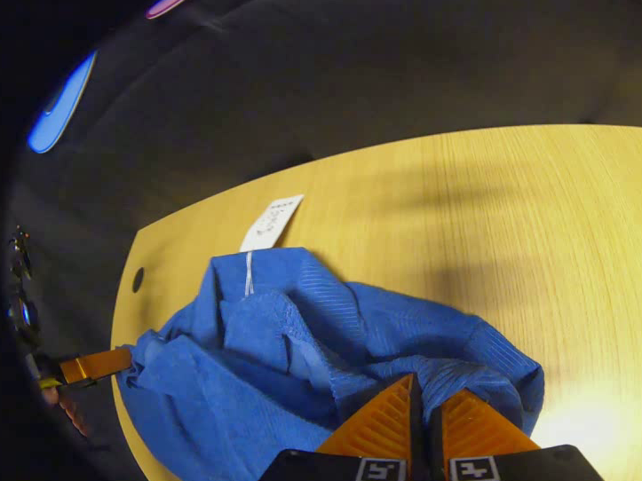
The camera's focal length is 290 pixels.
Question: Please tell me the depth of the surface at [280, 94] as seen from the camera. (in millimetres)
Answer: I'd estimate 241 millimetres.

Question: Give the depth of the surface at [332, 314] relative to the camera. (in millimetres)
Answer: 197 millimetres, roughly.

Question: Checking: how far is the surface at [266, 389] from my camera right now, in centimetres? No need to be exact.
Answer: 18 centimetres.

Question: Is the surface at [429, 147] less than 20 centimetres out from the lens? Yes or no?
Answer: no

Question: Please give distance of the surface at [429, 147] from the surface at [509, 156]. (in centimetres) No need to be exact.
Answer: They're about 8 centimetres apart.

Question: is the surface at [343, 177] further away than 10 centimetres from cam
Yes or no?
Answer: yes

